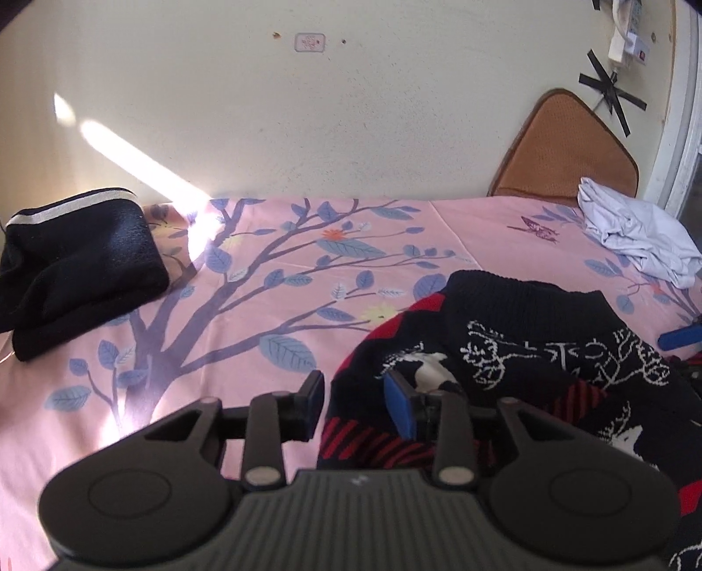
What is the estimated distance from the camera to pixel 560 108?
36.9cm

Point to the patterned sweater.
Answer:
[527, 360]

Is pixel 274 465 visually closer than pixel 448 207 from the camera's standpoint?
Yes

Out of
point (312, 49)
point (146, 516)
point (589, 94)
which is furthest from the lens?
point (589, 94)

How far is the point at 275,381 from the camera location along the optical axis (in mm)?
195

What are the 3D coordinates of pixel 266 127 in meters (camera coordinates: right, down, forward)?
(-0.113, -0.212, 0.346)

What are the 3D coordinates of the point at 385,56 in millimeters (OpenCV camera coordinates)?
(32, -296, 313)

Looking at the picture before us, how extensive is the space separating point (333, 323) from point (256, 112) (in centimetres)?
27.9

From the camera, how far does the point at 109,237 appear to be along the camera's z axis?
248 millimetres

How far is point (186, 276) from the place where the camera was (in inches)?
10.95

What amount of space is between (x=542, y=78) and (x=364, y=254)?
0.393m

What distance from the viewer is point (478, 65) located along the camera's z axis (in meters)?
0.330

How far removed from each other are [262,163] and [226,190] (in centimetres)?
6.1

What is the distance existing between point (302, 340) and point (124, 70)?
39.4 centimetres

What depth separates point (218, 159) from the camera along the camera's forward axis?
0.357 meters

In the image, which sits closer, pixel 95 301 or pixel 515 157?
pixel 95 301

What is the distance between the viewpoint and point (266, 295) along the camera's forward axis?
0.857 ft

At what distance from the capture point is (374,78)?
331mm

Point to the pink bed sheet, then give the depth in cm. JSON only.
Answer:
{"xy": [263, 281], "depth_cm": 27.6}
